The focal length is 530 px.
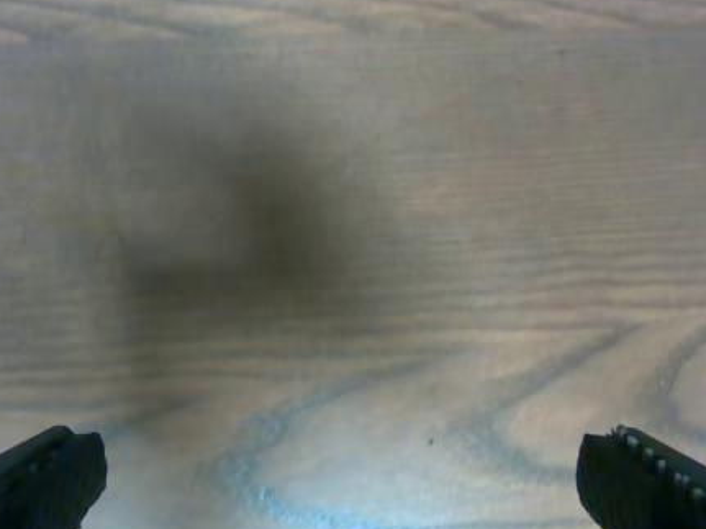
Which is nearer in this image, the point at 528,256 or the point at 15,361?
the point at 15,361

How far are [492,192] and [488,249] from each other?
32 mm

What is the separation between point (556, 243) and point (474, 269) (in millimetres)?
49

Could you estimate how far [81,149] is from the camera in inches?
9.72

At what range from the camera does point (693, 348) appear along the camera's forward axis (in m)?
0.276

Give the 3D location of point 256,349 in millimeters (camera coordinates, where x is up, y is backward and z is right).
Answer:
(-38, -236, -43)

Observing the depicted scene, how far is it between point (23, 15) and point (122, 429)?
208 mm

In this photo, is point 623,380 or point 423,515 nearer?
point 423,515

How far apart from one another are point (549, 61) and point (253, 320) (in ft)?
0.741

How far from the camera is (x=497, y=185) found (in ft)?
0.923

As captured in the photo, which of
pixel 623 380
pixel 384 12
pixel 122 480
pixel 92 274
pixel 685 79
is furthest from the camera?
pixel 685 79

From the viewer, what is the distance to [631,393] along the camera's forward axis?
0.262 meters

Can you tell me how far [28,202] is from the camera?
236 millimetres

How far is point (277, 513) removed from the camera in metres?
0.219

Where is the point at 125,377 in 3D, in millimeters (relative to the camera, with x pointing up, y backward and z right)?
(-48, -223, -97)

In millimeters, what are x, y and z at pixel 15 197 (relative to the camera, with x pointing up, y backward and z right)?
(30, -235, -152)

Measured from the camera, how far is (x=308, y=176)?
0.866ft

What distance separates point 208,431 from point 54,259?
0.333 feet

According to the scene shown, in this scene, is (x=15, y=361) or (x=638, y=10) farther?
(x=638, y=10)

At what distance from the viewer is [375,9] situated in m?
0.299

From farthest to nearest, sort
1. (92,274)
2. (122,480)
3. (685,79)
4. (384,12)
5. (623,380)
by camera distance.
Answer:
(685,79) → (384,12) → (623,380) → (92,274) → (122,480)

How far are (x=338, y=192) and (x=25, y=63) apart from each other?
16.4cm

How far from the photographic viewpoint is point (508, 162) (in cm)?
28.7
